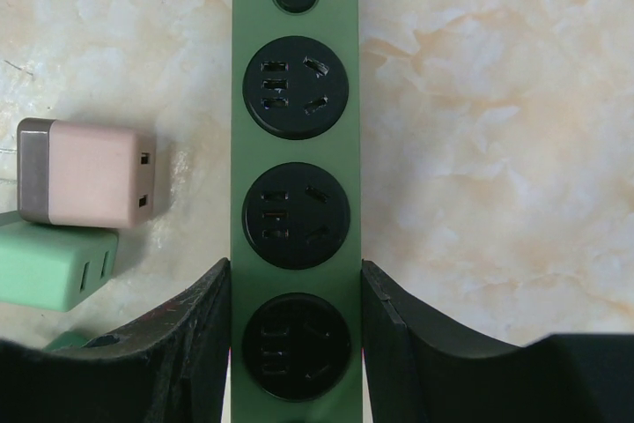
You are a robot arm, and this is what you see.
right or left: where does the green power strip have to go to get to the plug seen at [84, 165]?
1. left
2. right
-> 1. left
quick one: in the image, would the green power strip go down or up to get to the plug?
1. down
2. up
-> 1. down
